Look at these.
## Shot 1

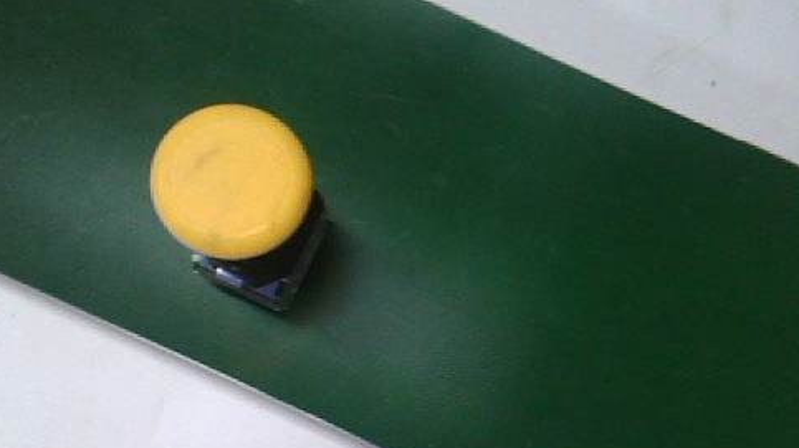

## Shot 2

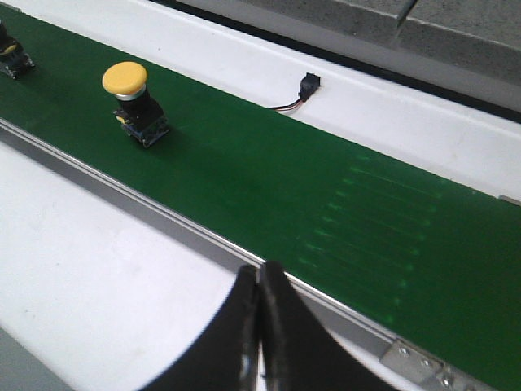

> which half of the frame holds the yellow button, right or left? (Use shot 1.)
left
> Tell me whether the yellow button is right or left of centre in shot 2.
left
